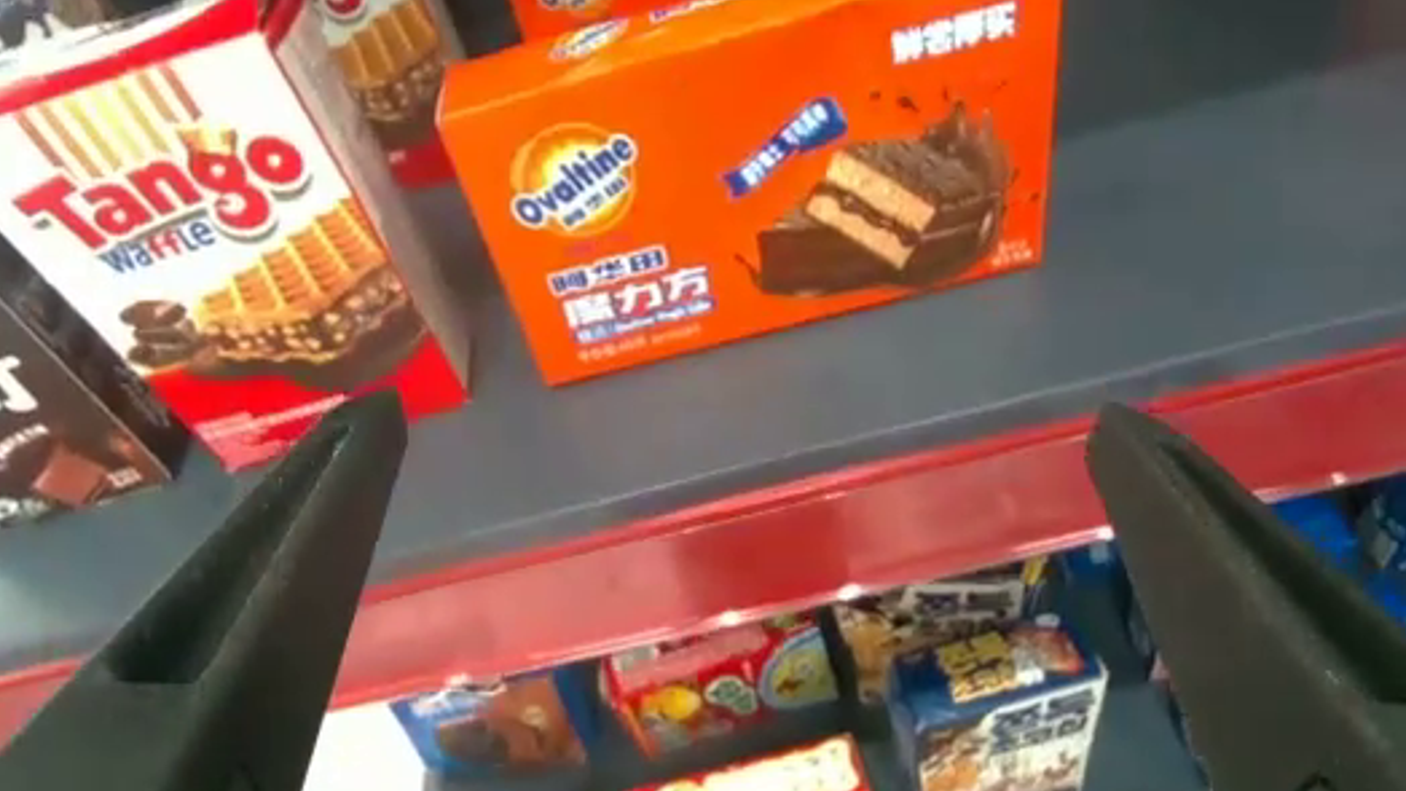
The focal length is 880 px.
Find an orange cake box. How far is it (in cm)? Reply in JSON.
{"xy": [749, 159], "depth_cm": 25.7}
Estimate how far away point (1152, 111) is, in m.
0.337
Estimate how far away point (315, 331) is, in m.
0.275
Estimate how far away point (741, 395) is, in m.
0.284
